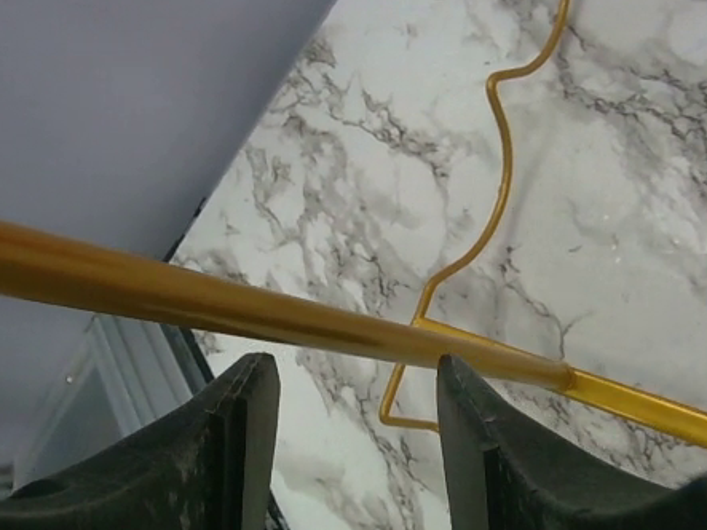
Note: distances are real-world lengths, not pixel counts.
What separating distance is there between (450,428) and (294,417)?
0.299 meters

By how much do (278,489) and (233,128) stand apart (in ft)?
1.000

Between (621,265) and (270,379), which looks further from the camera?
(621,265)

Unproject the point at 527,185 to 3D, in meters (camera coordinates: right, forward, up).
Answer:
(0.092, 0.328, 0.041)

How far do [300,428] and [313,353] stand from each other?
49 millimetres

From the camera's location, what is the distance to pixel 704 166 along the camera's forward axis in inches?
10.62

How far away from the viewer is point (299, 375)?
1.348 feet

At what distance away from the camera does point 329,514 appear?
369mm

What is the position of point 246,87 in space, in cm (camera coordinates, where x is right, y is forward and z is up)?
(-8.8, 52.8, 14.7)

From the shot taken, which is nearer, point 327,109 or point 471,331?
point 471,331

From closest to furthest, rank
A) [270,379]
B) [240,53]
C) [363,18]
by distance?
[270,379]
[363,18]
[240,53]

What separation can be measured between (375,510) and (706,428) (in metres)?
0.181

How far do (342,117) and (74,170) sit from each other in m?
0.225

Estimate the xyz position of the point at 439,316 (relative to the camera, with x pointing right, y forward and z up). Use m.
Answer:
(0.048, 0.347, -0.029)

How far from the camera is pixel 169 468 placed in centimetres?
8.1

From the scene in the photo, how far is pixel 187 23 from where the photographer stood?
47.2 centimetres

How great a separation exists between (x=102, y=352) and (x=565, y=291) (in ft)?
1.460

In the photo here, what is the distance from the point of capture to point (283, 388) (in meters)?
0.417

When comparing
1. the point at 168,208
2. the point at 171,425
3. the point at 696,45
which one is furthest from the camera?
the point at 168,208

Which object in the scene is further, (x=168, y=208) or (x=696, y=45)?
(x=168, y=208)

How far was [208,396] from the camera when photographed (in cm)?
11.4

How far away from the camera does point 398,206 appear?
384 mm

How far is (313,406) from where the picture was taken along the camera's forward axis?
1.299ft
